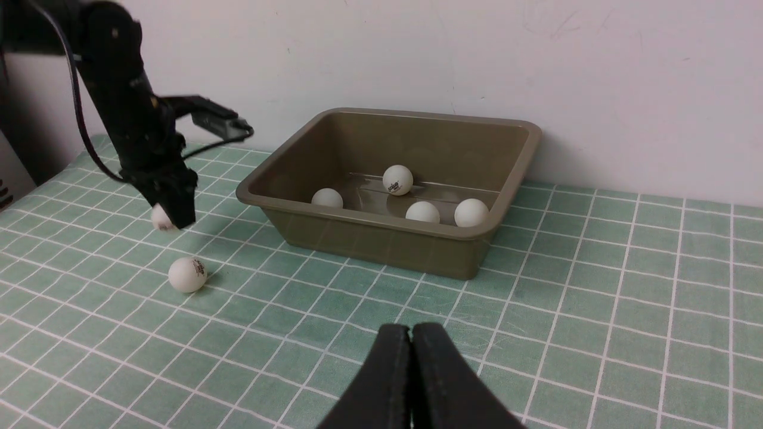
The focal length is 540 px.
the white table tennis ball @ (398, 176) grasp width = 4.0 cm.
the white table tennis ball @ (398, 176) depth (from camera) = 70.4 cm.
